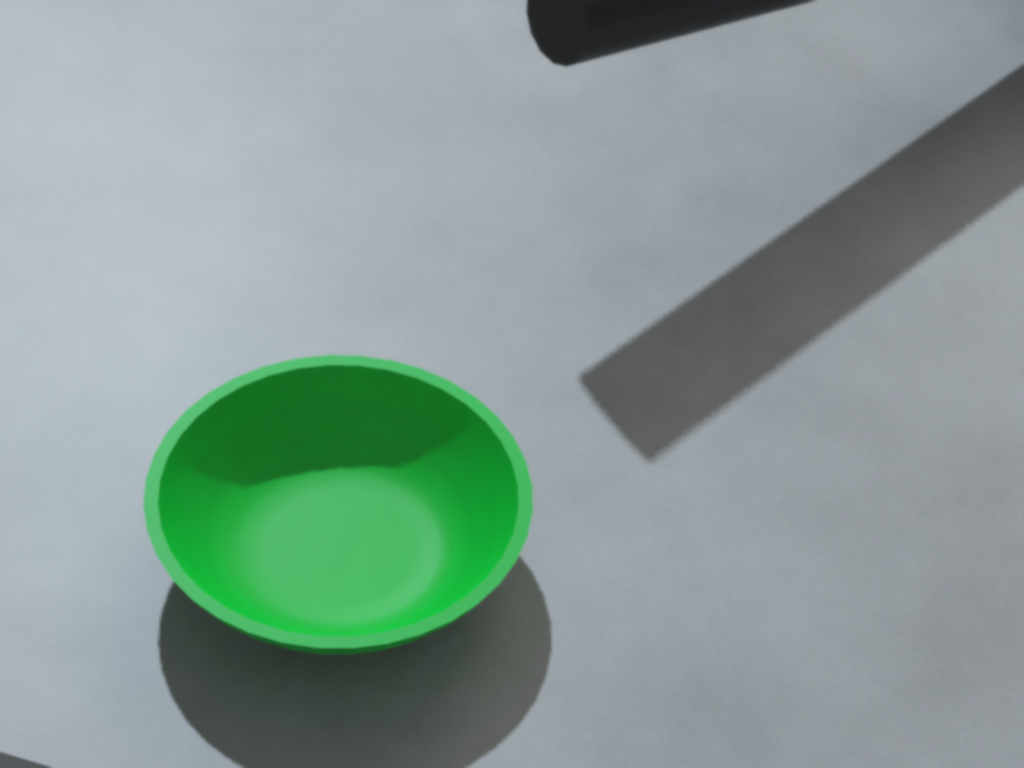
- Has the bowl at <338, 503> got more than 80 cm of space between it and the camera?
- no
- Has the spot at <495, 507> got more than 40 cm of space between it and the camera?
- yes
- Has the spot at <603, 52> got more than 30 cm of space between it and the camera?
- yes
